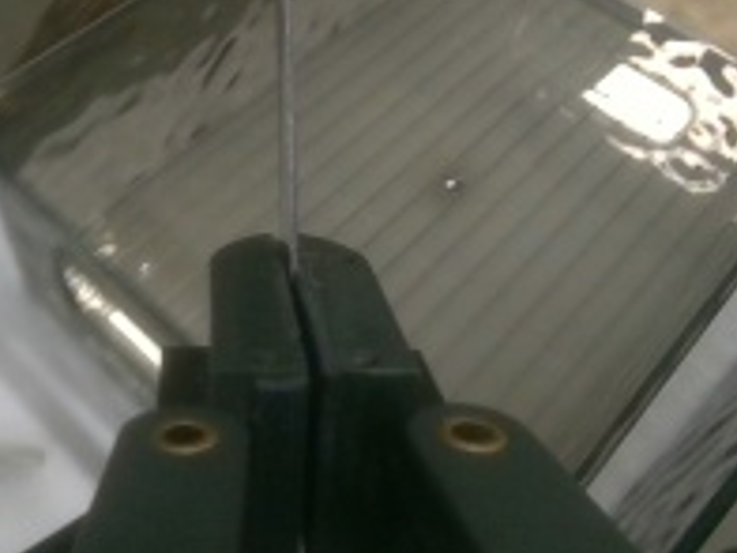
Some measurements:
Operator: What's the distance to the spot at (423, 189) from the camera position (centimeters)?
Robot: 28.7
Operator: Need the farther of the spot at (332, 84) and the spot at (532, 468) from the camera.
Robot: spot at (332, 84)
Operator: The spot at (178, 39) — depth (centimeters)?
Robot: 23.1
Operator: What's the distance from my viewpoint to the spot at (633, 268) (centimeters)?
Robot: 28.6
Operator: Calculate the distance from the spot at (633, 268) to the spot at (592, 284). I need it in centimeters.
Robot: 1.6
